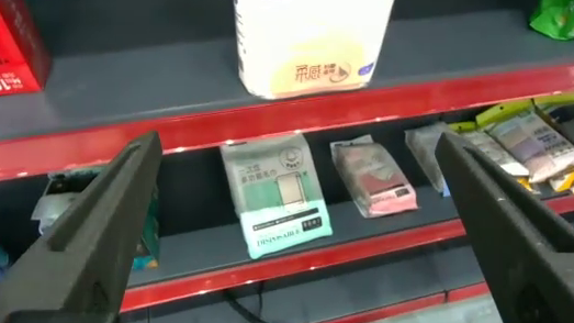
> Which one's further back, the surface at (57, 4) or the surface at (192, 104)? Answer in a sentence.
The more distant is the surface at (57, 4).
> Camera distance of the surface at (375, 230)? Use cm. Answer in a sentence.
The camera is 75.9 cm from the surface at (375, 230).
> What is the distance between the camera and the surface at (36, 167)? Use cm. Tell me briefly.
About 37.2 cm.
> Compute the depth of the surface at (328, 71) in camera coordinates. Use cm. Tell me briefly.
Roughly 38.1 cm from the viewpoint.
